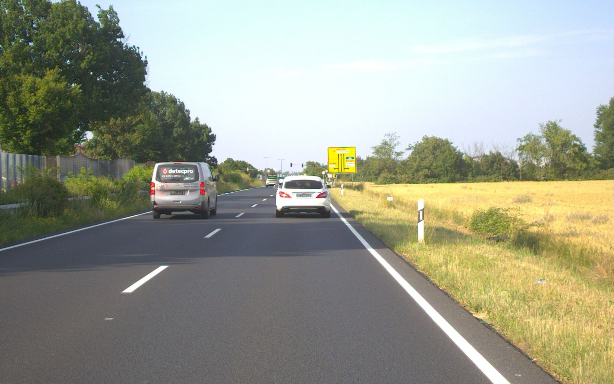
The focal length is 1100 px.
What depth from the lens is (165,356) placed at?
9.31 meters

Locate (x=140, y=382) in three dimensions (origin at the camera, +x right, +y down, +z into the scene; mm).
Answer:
(-1211, 1425, 8072)

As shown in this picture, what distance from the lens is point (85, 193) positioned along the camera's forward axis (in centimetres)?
3569

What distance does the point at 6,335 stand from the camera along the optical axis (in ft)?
34.2

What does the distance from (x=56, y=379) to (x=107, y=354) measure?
1278 mm

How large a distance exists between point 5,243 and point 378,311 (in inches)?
488

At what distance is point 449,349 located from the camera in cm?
965

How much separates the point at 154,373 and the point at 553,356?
3218 millimetres

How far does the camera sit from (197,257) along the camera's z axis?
782 inches

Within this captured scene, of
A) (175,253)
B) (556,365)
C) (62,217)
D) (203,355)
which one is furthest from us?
(62,217)

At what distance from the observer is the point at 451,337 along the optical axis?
1026 cm

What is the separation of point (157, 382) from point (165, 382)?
2.6 inches

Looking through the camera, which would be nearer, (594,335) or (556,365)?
(556,365)

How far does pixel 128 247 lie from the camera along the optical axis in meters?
22.6

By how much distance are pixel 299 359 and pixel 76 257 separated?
37.1ft

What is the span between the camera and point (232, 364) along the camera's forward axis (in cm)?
887

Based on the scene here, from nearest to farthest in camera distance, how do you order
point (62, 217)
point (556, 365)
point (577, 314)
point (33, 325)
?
point (556, 365), point (33, 325), point (577, 314), point (62, 217)

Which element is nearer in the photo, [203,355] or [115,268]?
[203,355]

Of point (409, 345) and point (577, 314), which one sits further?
point (577, 314)

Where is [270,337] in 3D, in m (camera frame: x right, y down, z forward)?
(-0.33, 1.41, 10.43)

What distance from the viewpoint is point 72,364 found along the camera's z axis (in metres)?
8.87

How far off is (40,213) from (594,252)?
14303mm

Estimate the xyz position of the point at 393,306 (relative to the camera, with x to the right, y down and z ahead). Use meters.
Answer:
(1.01, 1.34, 12.51)
